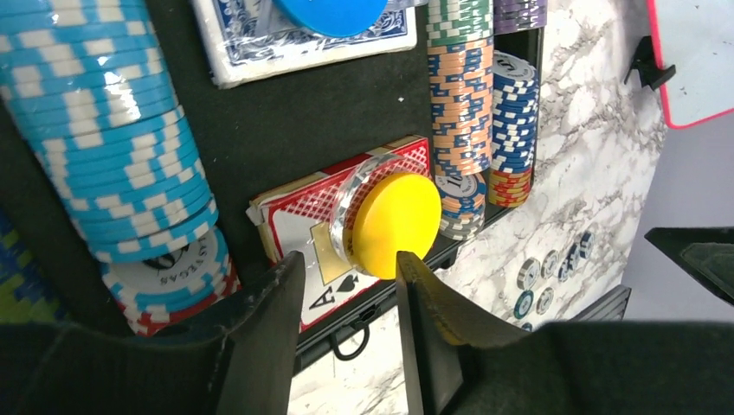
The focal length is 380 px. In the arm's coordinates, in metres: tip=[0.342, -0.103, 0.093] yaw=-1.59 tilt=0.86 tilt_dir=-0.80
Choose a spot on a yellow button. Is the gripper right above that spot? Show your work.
Yellow button: at (398, 213)
Going straight down, the gripper lands at: (332, 248)
Gap right in the picture ~ 0.026 m
Gap up in the picture ~ 0.013 m
Picture right, in the arm's axes = (cos(yaw), sin(yaw)) = (cos(-1.59), sin(-1.59)) = (-0.019, -1.000)
Picture up, in the arm's axes = (-sin(yaw), cos(yaw)) = (1.000, -0.019)
Move = gap right * picture right + gap up * picture up = 0.026 * (-0.019, -1.000) + 0.013 * (1.000, -0.019) = (0.013, -0.026) m
Goal = tip + move = (0.342, -0.103) + (0.013, -0.026) = (0.355, -0.129) m
Distance to move = sqrt(0.013**2 + (-0.026)**2) = 0.029 m
Lined up (within 0.02 m)? 0.029 >= 0.02, so no
